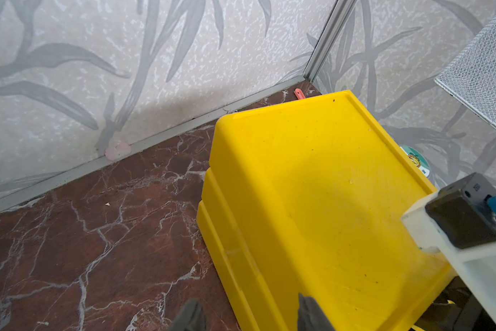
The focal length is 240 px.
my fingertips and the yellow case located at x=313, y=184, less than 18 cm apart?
yes
